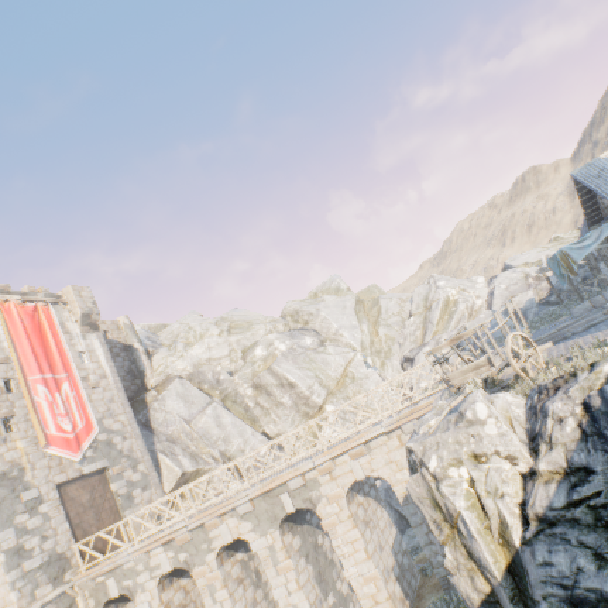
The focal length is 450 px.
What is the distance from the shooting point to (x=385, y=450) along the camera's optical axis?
16441mm

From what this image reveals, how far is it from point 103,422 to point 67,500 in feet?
14.9

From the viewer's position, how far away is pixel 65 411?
24376mm

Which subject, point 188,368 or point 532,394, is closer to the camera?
point 532,394

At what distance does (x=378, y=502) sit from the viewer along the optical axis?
1965 cm

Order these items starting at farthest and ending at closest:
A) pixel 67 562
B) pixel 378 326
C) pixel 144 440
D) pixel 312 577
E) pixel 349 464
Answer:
1. pixel 378 326
2. pixel 144 440
3. pixel 67 562
4. pixel 312 577
5. pixel 349 464

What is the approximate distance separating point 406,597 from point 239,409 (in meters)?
20.2

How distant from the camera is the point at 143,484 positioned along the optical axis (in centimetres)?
2647

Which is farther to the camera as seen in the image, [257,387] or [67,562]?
[257,387]

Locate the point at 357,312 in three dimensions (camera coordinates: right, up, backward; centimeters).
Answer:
(517, -76, -4142)

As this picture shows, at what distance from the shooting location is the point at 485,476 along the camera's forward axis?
6.74 metres

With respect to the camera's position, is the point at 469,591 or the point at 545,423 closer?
the point at 545,423

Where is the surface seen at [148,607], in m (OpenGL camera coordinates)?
(-6.12, -12.28, -19.59)

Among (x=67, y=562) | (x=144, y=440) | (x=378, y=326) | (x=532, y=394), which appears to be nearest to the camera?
(x=532, y=394)

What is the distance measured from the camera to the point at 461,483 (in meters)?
7.06

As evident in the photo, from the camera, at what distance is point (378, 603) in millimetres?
16263

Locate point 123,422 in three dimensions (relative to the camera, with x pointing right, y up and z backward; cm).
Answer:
(-1012, -676, -2751)

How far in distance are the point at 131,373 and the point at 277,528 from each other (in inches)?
813

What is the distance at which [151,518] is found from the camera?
2581cm

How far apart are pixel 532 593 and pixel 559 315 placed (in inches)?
812

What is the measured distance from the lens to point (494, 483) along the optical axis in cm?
661

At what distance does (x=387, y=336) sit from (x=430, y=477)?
102ft

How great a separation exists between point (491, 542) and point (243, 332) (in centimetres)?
3511
